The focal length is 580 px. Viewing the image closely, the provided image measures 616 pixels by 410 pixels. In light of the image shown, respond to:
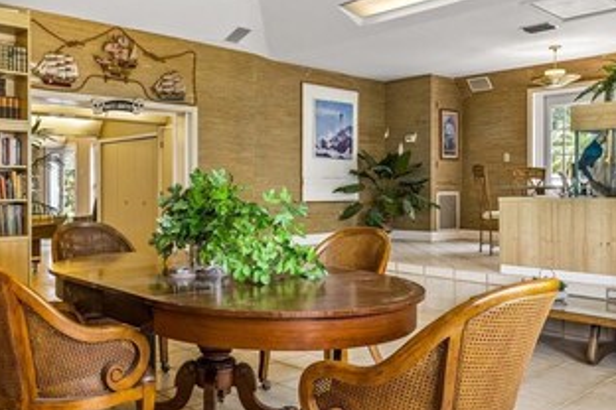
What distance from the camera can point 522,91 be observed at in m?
9.02

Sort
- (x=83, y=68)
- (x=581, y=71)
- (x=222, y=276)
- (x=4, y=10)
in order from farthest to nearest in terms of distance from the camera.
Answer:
(x=581, y=71)
(x=83, y=68)
(x=4, y=10)
(x=222, y=276)

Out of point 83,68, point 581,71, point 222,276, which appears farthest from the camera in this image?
point 581,71

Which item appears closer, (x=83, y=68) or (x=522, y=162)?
(x=83, y=68)

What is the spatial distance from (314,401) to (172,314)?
64cm

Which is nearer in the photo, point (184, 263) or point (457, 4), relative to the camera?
point (184, 263)

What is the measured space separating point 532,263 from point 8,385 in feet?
15.2

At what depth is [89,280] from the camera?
2.54 meters

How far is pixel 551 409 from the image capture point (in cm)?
336

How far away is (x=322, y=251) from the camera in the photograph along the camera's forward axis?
373cm

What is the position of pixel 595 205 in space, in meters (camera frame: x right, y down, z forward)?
(2.37, 0.00, 5.09)

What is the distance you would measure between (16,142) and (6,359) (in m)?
3.37

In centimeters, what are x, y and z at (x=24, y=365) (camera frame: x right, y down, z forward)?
(-103, 58, 200)

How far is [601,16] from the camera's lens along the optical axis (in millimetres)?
6361

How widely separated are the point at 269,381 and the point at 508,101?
22.9ft

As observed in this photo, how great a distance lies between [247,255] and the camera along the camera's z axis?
246cm

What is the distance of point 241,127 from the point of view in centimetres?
722

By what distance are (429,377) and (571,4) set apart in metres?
5.41

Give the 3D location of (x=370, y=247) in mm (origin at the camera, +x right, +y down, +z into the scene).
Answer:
(367, 257, 3623)

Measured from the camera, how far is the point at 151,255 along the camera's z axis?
365cm

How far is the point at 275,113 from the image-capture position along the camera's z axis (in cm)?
778

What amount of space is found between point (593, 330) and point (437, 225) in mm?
5042
